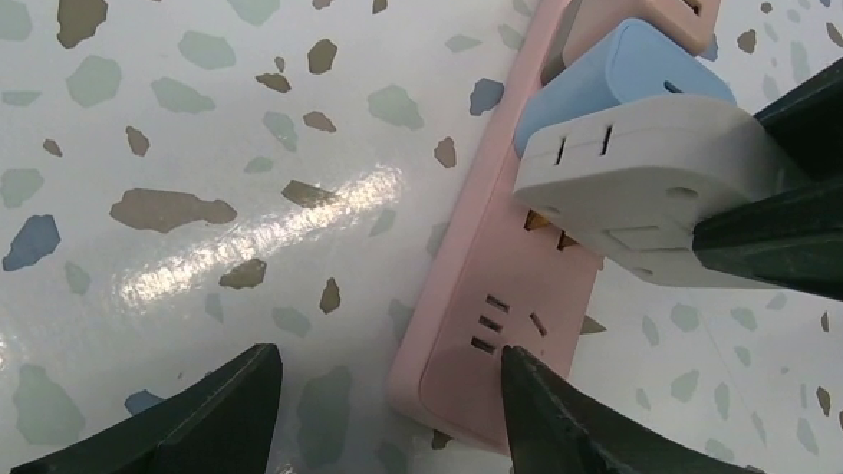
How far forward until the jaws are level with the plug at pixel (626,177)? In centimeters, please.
0.6 cm
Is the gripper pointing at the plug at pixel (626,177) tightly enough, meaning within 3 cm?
no
